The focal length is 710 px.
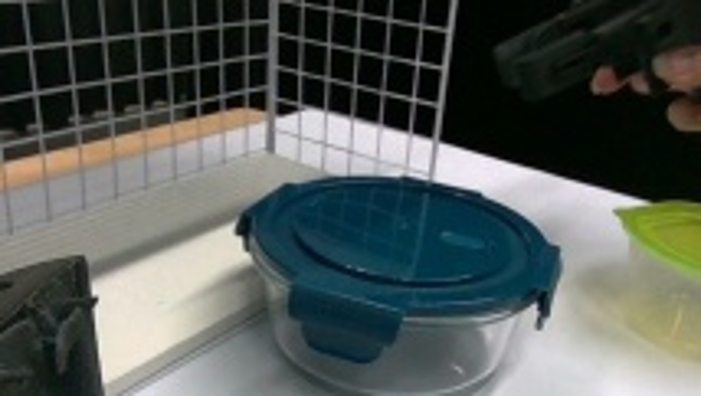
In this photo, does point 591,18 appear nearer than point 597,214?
Yes

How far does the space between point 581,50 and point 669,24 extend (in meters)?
0.045

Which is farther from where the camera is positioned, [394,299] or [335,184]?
[335,184]

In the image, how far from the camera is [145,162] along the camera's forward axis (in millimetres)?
574

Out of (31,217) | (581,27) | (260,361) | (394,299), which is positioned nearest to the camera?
(394,299)

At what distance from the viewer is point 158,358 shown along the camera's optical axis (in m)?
0.329

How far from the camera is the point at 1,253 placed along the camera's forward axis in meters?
0.402

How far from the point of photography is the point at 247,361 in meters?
0.351

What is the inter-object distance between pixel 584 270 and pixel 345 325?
0.249 meters

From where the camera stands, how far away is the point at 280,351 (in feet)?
1.185

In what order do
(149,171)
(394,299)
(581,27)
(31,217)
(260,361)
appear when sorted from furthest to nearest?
(149,171) > (31,217) > (581,27) > (260,361) > (394,299)

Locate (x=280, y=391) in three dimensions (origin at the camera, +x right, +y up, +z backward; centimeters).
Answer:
(-3.3, -9.2, -33.1)

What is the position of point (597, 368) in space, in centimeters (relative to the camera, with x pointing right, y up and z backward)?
(13.3, -9.1, -36.8)

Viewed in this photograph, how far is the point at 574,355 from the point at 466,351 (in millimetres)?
101

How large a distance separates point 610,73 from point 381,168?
0.239 meters

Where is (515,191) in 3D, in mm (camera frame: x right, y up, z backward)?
(143, 5, -607)

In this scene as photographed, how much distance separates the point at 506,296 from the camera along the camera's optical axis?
0.300 metres

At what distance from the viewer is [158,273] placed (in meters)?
0.397

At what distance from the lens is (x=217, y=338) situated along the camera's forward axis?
36.2 centimetres

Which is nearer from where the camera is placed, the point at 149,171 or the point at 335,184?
the point at 335,184

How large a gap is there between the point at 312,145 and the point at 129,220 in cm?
23.2

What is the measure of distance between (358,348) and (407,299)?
0.032m

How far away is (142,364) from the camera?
322 millimetres
